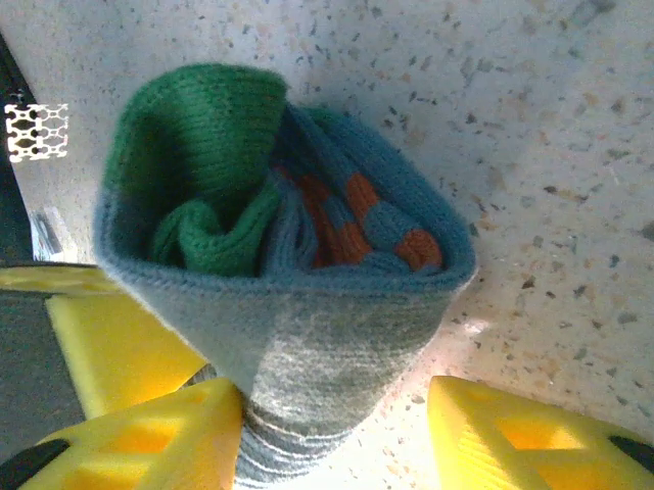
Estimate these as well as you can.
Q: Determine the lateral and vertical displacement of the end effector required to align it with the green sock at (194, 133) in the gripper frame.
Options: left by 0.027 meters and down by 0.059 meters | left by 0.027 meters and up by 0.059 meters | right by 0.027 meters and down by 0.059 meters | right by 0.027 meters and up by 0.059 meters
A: left by 0.027 meters and up by 0.059 meters
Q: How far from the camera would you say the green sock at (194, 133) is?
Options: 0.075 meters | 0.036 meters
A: 0.075 meters
